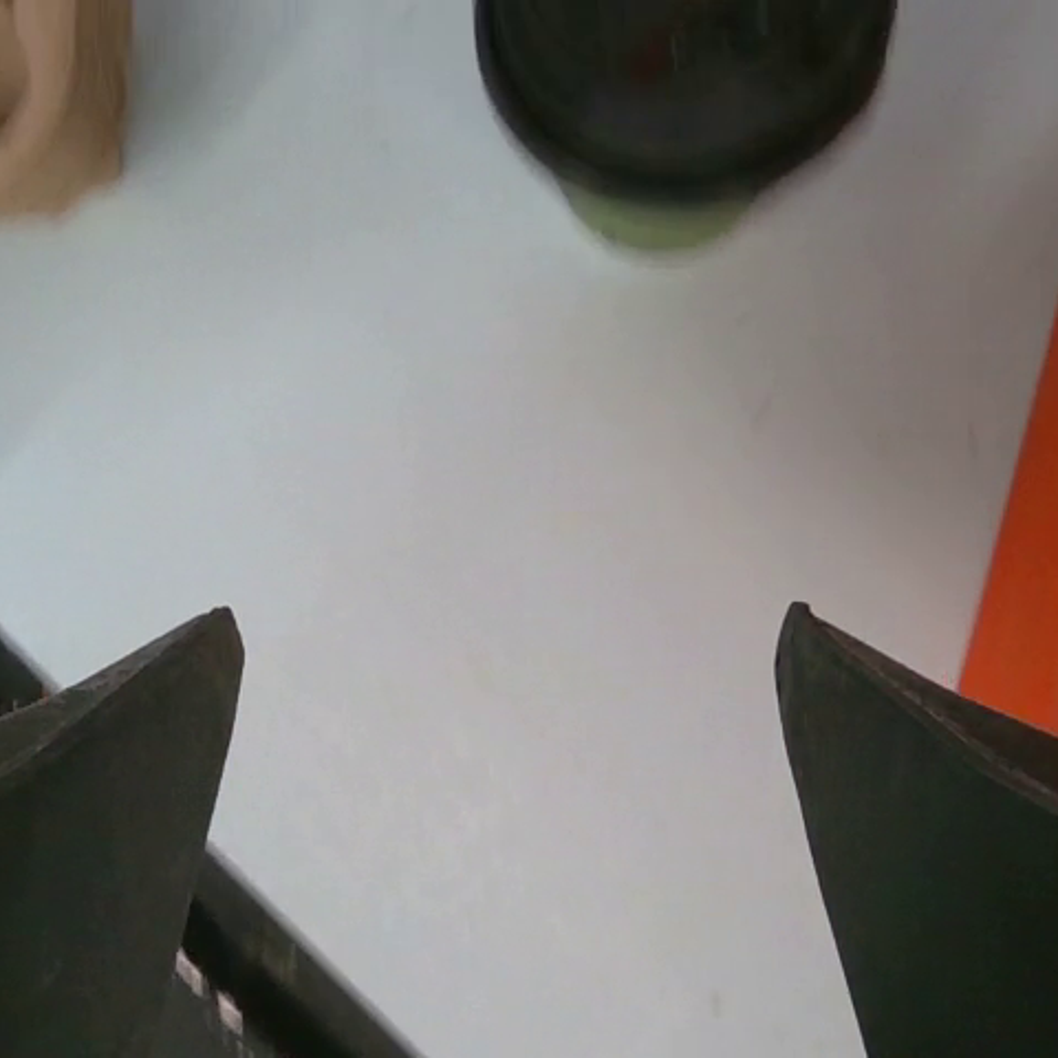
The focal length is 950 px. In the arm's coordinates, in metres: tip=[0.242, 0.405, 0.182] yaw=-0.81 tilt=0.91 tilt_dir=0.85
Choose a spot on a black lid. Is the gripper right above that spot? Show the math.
Black lid: pixel (673, 100)
Going straight down, the gripper lands at: (565, 584)
Error right in the picture ≈ 0.029 m
Error up in the picture ≈ 0.105 m
Picture right, in the arm's axes = (cos(yaw), sin(yaw)) = (cos(-0.81), sin(-0.81)) = (0.689, -0.724)
Picture up, in the arm's axes = (-sin(yaw), cos(yaw)) = (0.724, 0.689)
Move = error right × picture right + error up × picture up = 0.029 × (0.689, -0.724) + 0.105 × (0.724, 0.689) = (0.096, 0.051) m
Target = tip + move = (0.242, 0.405) + (0.096, 0.051) = (0.338, 0.456) m
Distance to move = √(0.096² + 0.051²) = 0.109 m
Lined up (within 0.02 m)? 0.109 ≥ 0.02, so no
